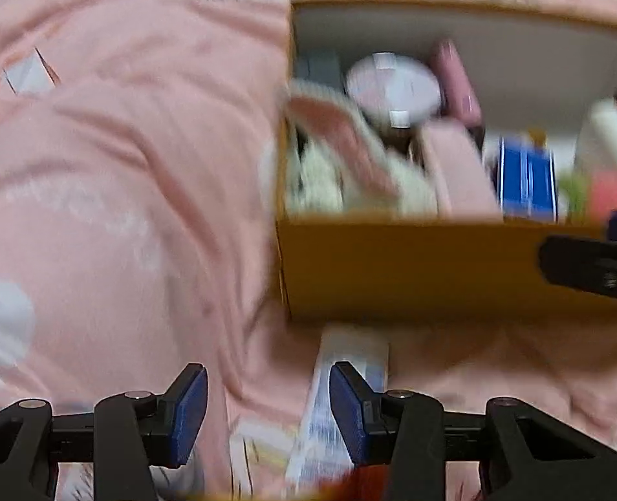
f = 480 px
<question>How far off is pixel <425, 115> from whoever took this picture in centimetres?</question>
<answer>31.6</answer>
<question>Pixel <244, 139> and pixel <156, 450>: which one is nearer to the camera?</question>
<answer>pixel <156, 450></answer>
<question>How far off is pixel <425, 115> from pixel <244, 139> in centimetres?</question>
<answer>12.5</answer>
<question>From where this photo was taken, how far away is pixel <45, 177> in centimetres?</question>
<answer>20.2</answer>
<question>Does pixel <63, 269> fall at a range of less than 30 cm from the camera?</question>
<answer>yep</answer>
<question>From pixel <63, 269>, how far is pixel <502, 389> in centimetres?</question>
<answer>25.3</answer>
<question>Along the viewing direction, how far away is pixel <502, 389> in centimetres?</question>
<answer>27.4</answer>
